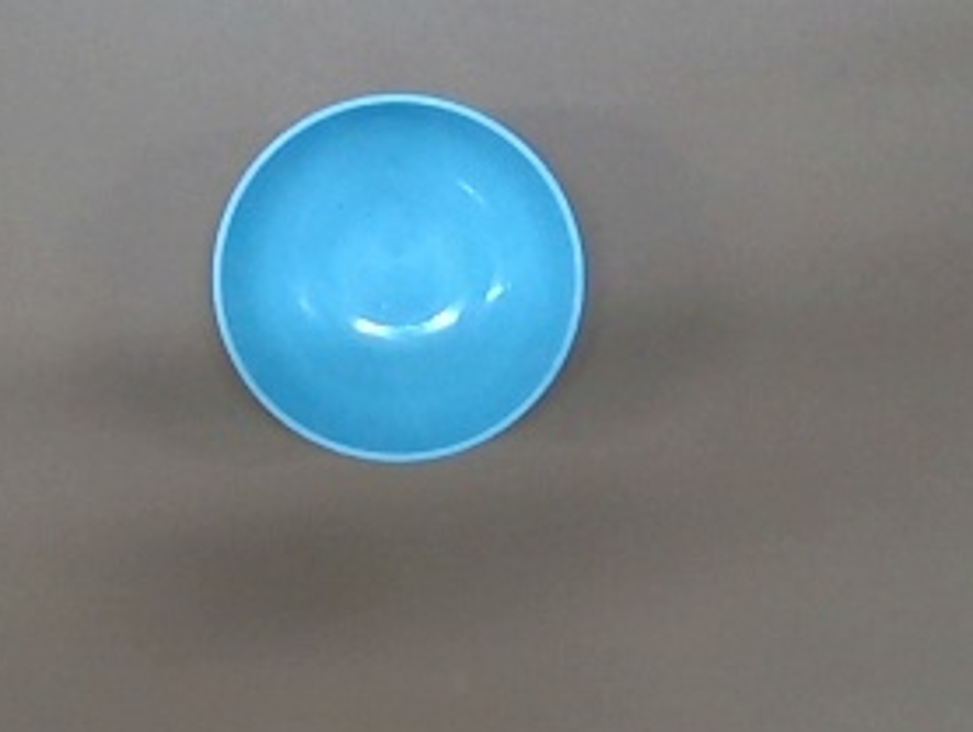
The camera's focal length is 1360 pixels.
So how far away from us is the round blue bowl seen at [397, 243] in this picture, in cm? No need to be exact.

53 cm.

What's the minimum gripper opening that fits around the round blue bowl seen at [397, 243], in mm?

134 mm wide.

